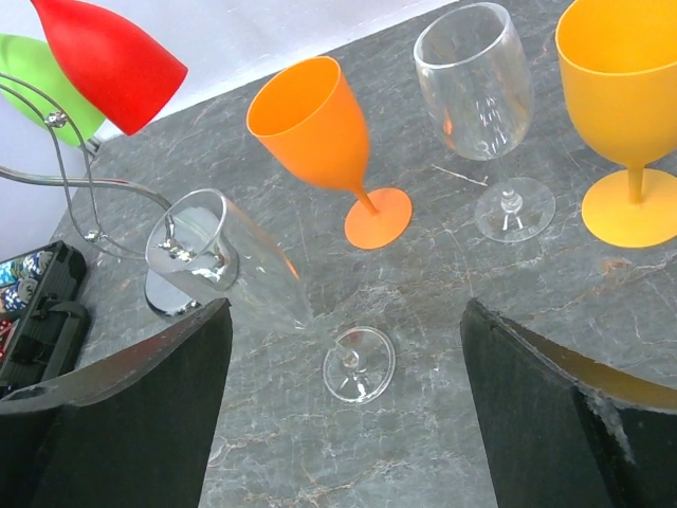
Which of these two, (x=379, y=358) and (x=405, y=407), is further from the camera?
(x=379, y=358)

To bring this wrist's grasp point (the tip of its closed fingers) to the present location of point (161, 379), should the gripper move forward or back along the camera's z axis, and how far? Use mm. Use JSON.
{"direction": "back", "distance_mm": 55}

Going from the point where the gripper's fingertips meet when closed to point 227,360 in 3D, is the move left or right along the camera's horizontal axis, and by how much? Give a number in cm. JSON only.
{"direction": "left", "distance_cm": 3.7}

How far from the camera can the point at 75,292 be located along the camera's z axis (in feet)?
2.184

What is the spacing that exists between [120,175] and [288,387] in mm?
589

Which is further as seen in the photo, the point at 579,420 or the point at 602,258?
the point at 602,258

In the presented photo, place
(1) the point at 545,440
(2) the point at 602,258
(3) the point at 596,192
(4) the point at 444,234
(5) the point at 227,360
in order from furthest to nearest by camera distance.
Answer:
1. (4) the point at 444,234
2. (3) the point at 596,192
3. (2) the point at 602,258
4. (5) the point at 227,360
5. (1) the point at 545,440

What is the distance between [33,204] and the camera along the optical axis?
2.885 feet

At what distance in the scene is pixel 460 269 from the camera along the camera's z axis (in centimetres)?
39.1

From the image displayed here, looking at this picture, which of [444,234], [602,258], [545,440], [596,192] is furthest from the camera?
[444,234]

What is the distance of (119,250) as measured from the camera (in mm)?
683

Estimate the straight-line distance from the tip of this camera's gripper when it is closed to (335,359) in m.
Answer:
0.266

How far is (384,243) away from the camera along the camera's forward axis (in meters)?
0.445

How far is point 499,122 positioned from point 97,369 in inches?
10.43

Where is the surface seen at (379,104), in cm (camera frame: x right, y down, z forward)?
(5.1, -18.6, 56.8)

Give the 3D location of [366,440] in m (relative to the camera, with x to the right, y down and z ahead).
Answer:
(0.022, 0.145, 0.352)

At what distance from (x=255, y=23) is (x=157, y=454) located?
2.443ft

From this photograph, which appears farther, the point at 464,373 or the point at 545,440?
the point at 464,373

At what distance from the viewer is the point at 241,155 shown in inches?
25.92

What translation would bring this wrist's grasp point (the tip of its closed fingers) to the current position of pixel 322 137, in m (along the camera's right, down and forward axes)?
(-0.014, -0.103, 0.187)

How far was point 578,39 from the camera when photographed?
259 mm

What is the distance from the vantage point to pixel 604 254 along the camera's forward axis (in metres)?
0.339

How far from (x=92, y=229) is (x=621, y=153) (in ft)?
2.470

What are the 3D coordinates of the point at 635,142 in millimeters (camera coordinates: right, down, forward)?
(167, -63, 251)

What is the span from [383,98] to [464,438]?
410 millimetres

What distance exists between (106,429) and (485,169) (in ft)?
1.373

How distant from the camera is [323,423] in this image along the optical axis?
0.377 meters
